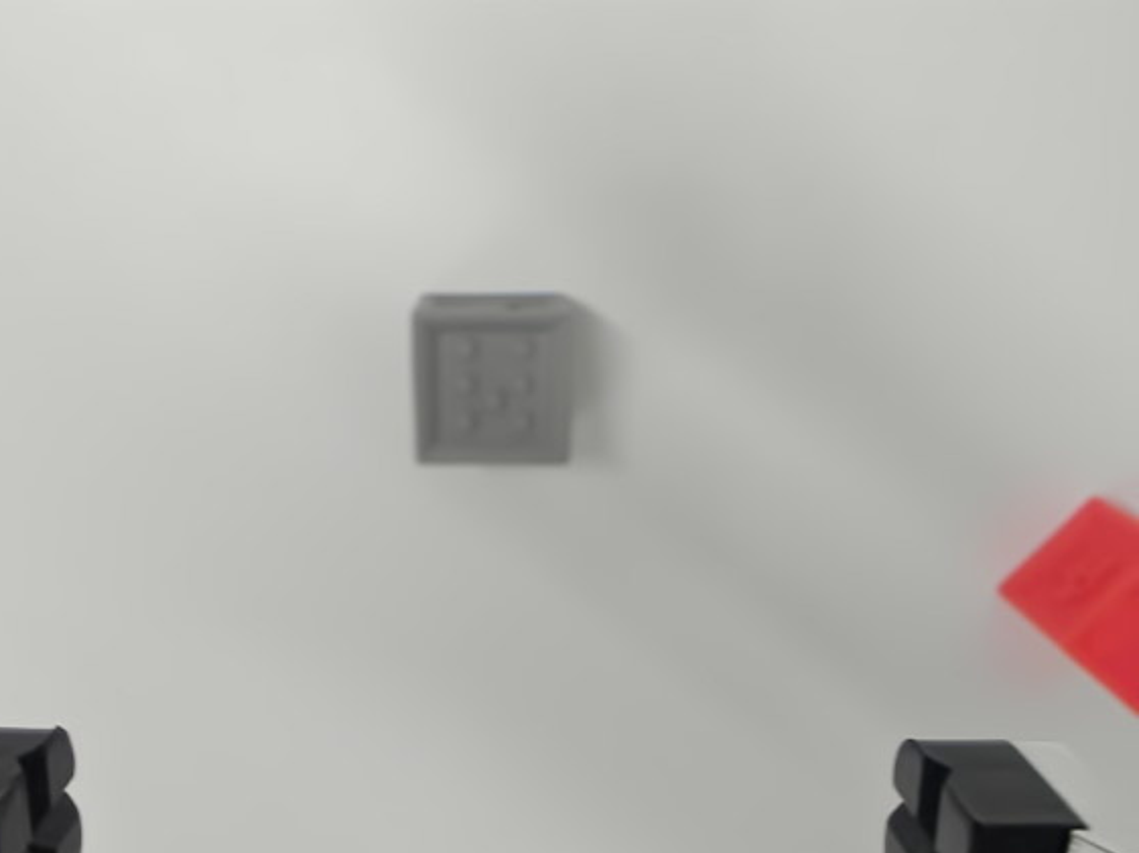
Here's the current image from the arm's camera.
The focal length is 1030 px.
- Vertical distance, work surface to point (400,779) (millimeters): 0
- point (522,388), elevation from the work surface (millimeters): 51
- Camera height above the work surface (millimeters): 400
